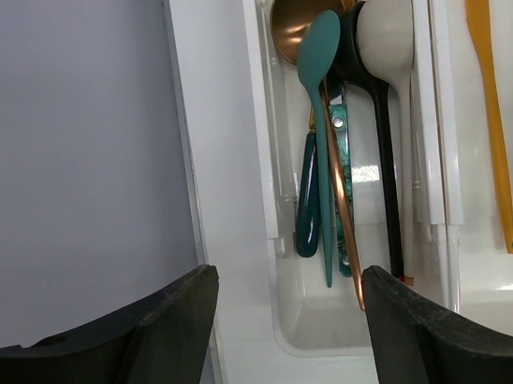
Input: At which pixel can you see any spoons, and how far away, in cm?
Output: 323,56, 20.8cm
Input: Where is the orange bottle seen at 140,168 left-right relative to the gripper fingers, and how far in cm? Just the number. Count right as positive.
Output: orange bottle not visible
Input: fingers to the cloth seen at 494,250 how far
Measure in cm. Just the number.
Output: not found
